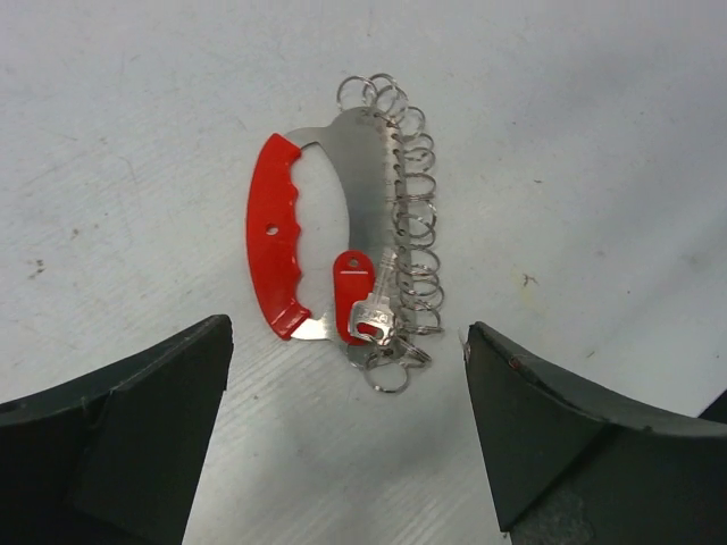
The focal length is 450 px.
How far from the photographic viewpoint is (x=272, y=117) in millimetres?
266

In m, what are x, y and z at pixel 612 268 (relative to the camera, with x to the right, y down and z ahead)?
(0.141, -0.005, 0.248)

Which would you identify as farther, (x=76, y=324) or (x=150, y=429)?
(x=76, y=324)

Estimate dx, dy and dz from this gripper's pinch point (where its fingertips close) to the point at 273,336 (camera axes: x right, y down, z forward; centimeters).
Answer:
(-4.0, 1.3, 7.9)

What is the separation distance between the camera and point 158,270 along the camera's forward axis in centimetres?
23.6

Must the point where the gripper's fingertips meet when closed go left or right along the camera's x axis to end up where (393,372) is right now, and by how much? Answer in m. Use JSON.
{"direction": "right", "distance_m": 0.021}

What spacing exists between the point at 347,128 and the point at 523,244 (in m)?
0.123

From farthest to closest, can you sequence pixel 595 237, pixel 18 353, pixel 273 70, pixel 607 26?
pixel 607 26, pixel 273 70, pixel 595 237, pixel 18 353

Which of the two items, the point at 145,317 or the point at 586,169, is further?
the point at 586,169

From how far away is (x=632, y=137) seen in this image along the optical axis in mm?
273

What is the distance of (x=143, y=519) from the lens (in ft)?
0.306

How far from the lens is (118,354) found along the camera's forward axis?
0.731 feet

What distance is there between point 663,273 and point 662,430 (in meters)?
0.226

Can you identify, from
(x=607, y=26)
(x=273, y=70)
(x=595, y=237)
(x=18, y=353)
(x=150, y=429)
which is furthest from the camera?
(x=607, y=26)

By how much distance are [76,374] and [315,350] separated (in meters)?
0.119

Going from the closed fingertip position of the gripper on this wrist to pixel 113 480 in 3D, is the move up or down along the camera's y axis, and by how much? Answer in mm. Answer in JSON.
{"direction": "down", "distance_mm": 20}

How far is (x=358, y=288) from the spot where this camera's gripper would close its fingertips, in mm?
87

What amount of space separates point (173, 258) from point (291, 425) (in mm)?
108

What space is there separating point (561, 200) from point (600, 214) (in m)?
0.024

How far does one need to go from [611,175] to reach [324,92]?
18.1 centimetres

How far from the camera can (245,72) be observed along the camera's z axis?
27.5 cm

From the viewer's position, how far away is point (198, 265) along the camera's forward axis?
0.238 m

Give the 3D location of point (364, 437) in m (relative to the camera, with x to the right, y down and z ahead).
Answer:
(0.001, 0.078, 0.217)

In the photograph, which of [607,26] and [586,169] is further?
[607,26]

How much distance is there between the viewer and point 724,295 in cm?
24.7

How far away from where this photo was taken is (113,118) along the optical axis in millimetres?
261

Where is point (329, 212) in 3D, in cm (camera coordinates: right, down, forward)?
(-1.7, -3.6, 25.0)
